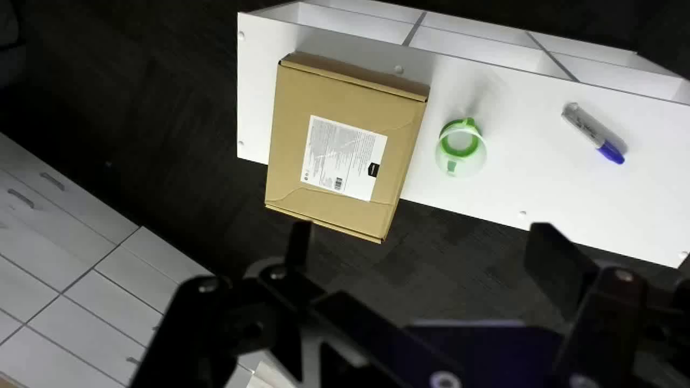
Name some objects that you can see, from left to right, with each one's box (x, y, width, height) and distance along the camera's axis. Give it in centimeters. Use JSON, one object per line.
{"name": "white drawer cabinet", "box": [0, 134, 136, 110], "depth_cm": 166.9}
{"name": "white drawer cabinet", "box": [0, 328, 123, 60], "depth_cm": 130.1}
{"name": "white drawer cabinet", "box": [0, 258, 57, 64], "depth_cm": 138.6}
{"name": "white drawer cabinet", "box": [0, 171, 114, 93], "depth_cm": 156.9}
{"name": "white drawer cabinet", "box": [0, 209, 92, 81], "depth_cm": 148.0}
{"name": "white drawer cabinet", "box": [0, 311, 21, 32], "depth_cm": 131.5}
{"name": "white drawer cabinet", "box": [29, 297, 115, 87], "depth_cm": 142.5}
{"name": "white drawer cabinet", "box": [65, 271, 97, 74], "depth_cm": 154.2}
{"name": "white drawer cabinet", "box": [96, 246, 81, 67], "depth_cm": 166.9}
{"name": "white drawer cabinet", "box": [123, 227, 87, 56], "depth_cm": 180.0}
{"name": "white drawer cabinet", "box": [237, 0, 453, 268], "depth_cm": 66.5}
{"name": "brown cardboard box", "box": [265, 52, 164, 190], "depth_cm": 69.5}
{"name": "blue marker", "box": [562, 102, 63, 62], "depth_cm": 66.6}

